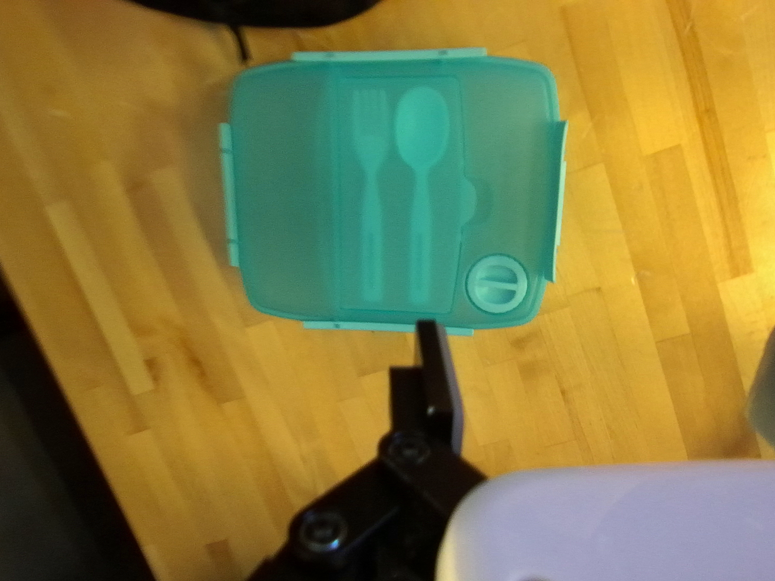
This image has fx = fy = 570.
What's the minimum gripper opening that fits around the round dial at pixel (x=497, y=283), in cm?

Probably around 4.2 cm.

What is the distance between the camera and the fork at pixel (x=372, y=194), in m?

The camera is 0.400 m from the fork at pixel (x=372, y=194).

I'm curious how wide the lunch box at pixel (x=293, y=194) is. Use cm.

I'd estimate 24.5 cm.

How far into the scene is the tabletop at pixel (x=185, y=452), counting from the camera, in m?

Approximately 0.575 m.

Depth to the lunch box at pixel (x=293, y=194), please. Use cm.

41.4 cm or so.

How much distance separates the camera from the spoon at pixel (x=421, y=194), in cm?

The spoon at pixel (x=421, y=194) sits about 39.4 cm away.

